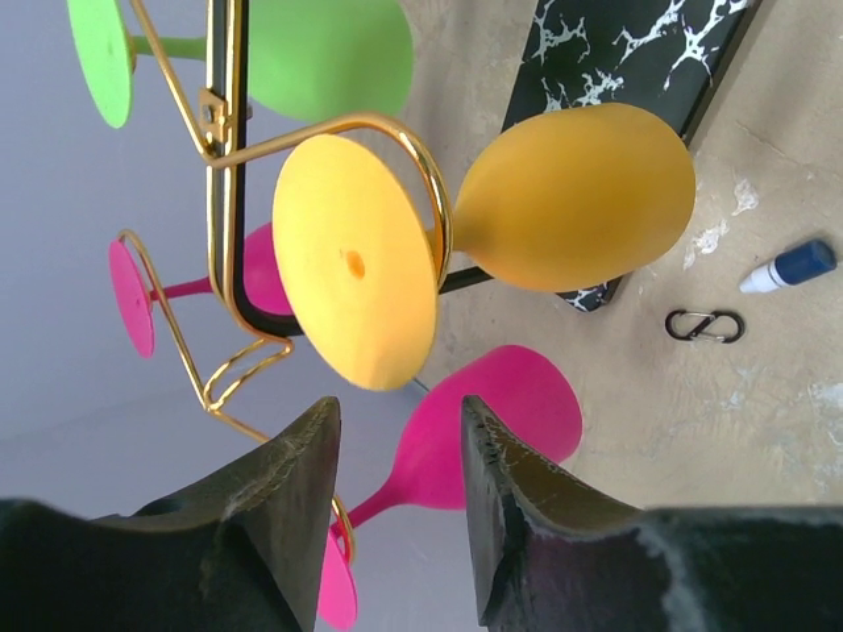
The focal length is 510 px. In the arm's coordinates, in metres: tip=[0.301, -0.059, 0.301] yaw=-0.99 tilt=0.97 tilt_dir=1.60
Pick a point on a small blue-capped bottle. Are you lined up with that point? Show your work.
Small blue-capped bottle: pixel (809, 260)
Spot straight below the gripper: (767, 254)
Gap right in the picture: about 0.027 m
Gap up in the picture: about 0.005 m
Picture right, in the arm's axes = (cos(yaw), sin(yaw)) = (cos(-0.99), sin(-0.99)) = (0.549, -0.836)
Picture up, in the arm's axes = (-sin(yaw), cos(yaw)) = (0.836, 0.549)
Move = gap right * picture right + gap up * picture up = 0.027 * (0.549, -0.836) + 0.005 * (0.836, 0.549) = (0.019, -0.020) m
Target = tip + move = (0.301, -0.059) + (0.019, -0.020) = (0.320, -0.079) m
Length of the move = sqrt(0.019^2 + (-0.020)^2) = 0.028 m
Lined up (within 0.02 m)? 0.028 >= 0.02, so no
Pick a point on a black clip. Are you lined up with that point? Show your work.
Black clip: pixel (698, 332)
Spot straight below the gripper: (767, 254)
Gap right in the picture: about -0.028 m
Gap up in the picture: about -0.062 m
Picture right, in the arm's axes = (cos(yaw), sin(yaw)) = (cos(-0.99), sin(-0.99)) = (0.549, -0.836)
Picture up, in the arm's axes = (-sin(yaw), cos(yaw)) = (0.836, 0.549)
Move = gap right * picture right + gap up * picture up = -0.028 * (0.549, -0.836) + (-0.062) * (0.836, 0.549) = (-0.067, -0.011) m
Target = tip + move = (0.301, -0.059) + (-0.067, -0.011) = (0.234, -0.070) m
Length of the move = sqrt((-0.067)^2 + (-0.011)^2) = 0.068 m
Lined up (within 0.02 m)? 0.068 >= 0.02, so no
